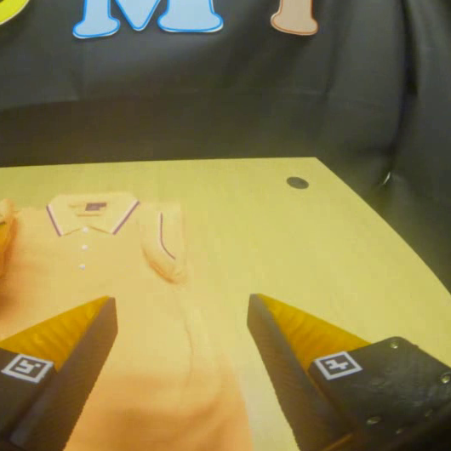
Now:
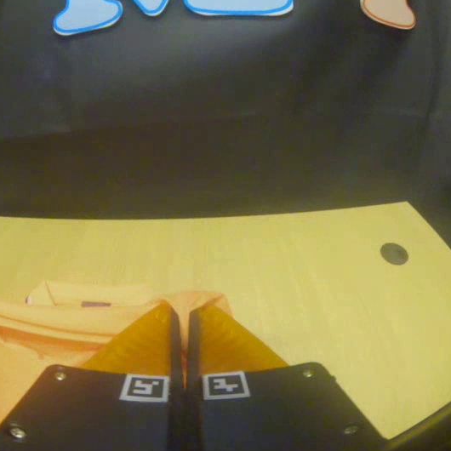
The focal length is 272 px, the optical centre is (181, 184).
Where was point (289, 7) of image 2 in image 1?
[220, 26]
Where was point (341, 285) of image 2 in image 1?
[256, 194]
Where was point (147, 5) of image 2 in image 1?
[135, 24]
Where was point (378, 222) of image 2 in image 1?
[286, 164]
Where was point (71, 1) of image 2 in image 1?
[87, 15]
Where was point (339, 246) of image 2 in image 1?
[256, 175]
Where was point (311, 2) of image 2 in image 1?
[237, 21]
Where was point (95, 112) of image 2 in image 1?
[97, 88]
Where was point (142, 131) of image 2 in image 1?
[126, 101]
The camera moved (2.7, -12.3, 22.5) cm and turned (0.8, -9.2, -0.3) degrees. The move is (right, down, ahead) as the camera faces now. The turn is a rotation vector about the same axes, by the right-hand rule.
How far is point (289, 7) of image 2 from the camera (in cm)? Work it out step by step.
Same point in image 1: (220, 26)
Lens distortion: too large to triangulate
Estimated depth ≈ 28.2 cm
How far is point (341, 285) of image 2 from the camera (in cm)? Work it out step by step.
Same point in image 1: (256, 194)
Lens distortion: too large to triangulate
Estimated depth ≈ 29.7 cm
